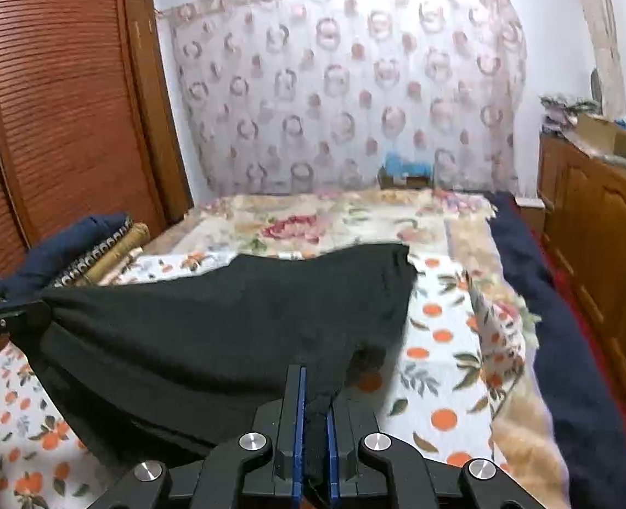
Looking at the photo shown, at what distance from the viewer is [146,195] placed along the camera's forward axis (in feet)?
4.503

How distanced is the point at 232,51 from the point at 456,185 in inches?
64.17

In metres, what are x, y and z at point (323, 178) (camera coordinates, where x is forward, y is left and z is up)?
(2.168, -0.070, 0.486)

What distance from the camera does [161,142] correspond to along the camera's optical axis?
1430 millimetres

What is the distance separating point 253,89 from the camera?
2011 millimetres

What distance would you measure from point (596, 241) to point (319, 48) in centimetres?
177.7

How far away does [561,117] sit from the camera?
4.599 ft

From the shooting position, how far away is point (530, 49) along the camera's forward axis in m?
1.452

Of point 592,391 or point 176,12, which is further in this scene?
point 176,12

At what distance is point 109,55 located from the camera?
1054 mm

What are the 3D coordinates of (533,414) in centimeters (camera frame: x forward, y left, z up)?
(44.6, -37.2, -25.4)

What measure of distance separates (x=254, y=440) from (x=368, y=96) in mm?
2092

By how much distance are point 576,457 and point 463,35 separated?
2016mm

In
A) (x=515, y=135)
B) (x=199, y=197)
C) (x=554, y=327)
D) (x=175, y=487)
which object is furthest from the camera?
(x=199, y=197)

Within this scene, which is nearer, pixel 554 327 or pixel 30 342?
pixel 30 342

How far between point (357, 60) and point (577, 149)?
4.213 feet

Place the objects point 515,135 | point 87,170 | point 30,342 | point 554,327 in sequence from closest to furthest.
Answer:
point 30,342
point 554,327
point 87,170
point 515,135

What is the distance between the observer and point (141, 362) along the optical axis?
0.175 meters

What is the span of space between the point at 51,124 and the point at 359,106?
1615mm

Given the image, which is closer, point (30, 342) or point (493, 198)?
point (30, 342)

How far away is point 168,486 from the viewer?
0.191ft

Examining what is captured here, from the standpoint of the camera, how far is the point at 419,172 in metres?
1.851

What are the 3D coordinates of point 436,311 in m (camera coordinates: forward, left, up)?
(0.334, -0.126, -0.056)
